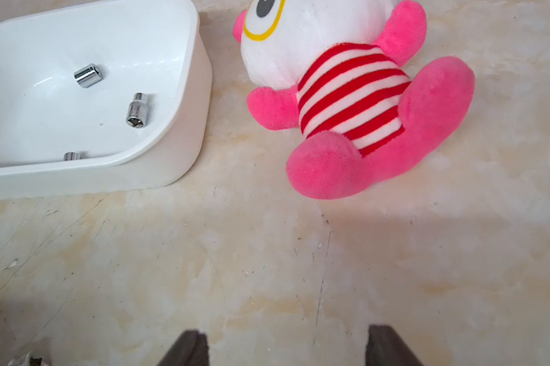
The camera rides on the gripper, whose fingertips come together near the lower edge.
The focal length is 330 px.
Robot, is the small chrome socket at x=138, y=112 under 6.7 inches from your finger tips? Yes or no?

No

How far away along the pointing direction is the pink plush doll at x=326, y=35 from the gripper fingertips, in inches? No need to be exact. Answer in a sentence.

The fingertips would draw even with the pink plush doll after a forward move of 6 inches.

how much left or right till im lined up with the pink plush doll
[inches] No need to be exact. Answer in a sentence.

Seen from the wrist camera, the pink plush doll is offset from the fingertips by 1 inch right.

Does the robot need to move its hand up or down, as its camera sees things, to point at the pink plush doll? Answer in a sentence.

In the wrist camera image, pointing straight at the pink plush doll requires the gripper to move up.

